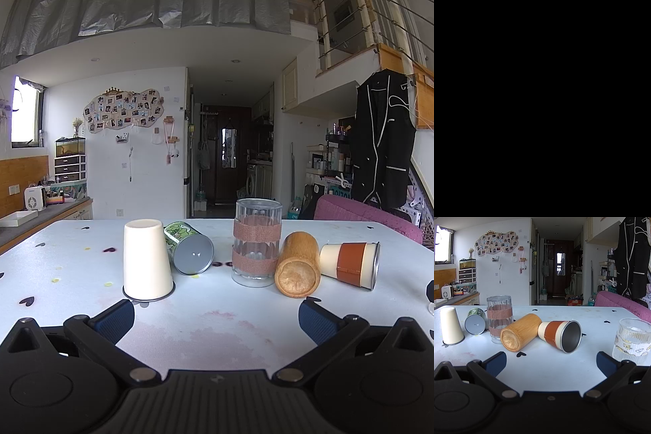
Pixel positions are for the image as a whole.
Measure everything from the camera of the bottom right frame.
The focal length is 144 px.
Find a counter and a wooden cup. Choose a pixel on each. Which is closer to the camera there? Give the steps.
Counter: at (549, 368), depth: about 29.7 cm
Wooden cup: at (520, 332), depth: about 34.3 cm
Comparison: 29.7 < 34.3
Closer to the camera: counter
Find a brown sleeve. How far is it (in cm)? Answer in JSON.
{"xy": [552, 333], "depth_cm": 35.1}
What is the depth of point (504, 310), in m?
0.368
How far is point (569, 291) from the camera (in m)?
4.252
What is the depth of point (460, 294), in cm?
222.0
